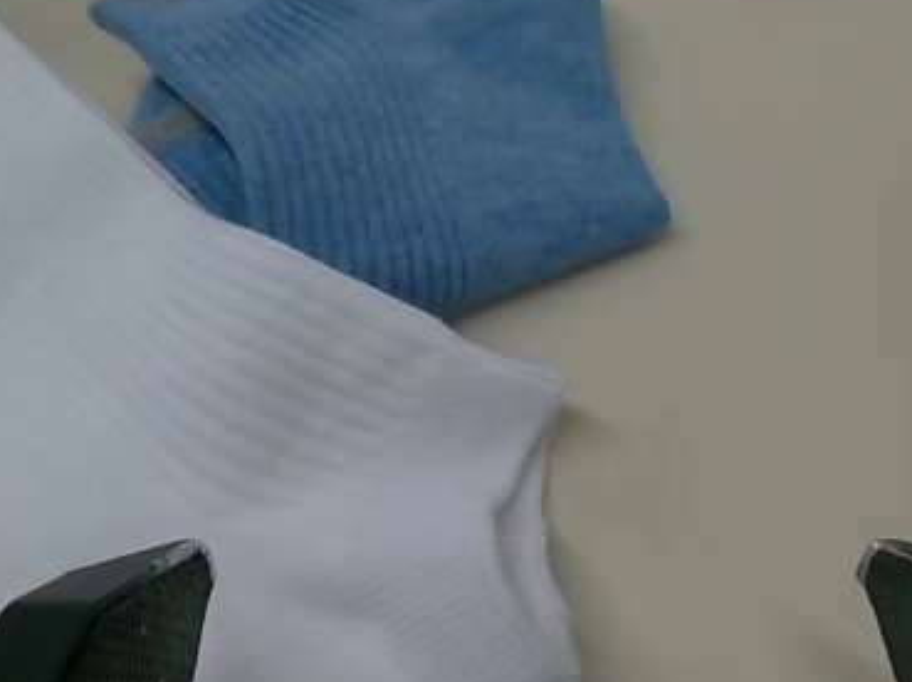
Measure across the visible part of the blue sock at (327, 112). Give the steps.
Physical size ≈ 9.5 cm
Edges: (167, 166), (601, 21)
Size in the image = √((601 − 167)² + (166 − 21)²) = 458 px
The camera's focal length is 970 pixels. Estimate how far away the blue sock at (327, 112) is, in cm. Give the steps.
Depth = focal length × physical size ÷ size in the image = 970 × 9.5 ÷ 458 = 20.1 cm
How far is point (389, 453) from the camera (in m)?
0.159
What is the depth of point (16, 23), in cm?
23.3
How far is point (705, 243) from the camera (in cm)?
18.7
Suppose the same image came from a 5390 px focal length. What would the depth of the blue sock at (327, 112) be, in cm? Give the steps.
Depth = focal length × physical size ÷ size in the image = 5390 × 9.5 ÷ 458 = 111.8 cm
